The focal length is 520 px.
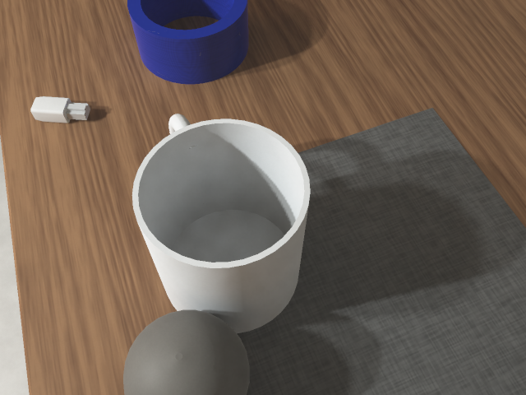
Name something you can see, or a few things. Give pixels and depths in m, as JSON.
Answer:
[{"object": "ball", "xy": [186, 357], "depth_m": 0.252}]

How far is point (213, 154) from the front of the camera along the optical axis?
1.025ft

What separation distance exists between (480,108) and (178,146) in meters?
0.264

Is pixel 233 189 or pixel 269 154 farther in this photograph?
pixel 233 189

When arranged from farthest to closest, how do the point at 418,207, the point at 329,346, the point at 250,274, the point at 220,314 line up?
1. the point at 418,207
2. the point at 329,346
3. the point at 220,314
4. the point at 250,274

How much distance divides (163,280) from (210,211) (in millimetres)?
81

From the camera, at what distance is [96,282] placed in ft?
1.131

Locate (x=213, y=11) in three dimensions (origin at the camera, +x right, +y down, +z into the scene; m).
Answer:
(-0.045, -0.169, 0.477)

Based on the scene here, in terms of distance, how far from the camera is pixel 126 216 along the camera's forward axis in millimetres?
371

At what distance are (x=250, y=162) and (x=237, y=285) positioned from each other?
85 mm

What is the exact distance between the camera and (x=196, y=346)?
256 millimetres

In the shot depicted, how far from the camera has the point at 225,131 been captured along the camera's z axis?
0.296 m

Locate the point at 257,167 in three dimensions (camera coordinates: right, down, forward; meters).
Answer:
(-0.003, -0.018, 0.319)

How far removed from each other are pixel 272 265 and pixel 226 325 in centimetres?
4.7

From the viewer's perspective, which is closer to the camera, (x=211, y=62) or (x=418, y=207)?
(x=418, y=207)

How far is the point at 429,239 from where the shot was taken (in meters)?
0.361

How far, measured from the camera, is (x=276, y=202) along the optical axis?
0.337 metres

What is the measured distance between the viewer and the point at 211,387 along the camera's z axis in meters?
0.251
